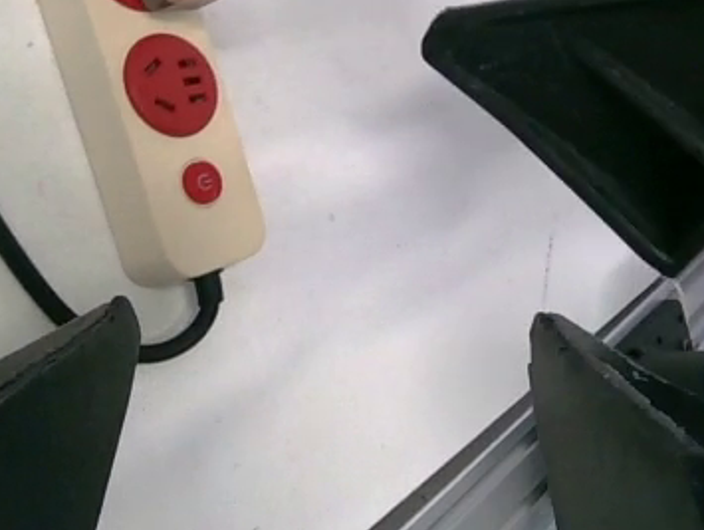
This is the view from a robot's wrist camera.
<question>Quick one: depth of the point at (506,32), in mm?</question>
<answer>171 mm.</answer>
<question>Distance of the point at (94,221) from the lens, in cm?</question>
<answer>27.6 cm.</answer>
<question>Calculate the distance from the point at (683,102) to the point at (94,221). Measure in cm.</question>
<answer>19.9 cm.</answer>
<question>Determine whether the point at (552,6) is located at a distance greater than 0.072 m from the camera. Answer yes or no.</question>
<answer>Yes.</answer>
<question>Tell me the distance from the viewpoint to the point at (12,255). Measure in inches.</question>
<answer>9.8 in.</answer>
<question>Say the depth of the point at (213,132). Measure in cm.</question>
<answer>28.0 cm.</answer>
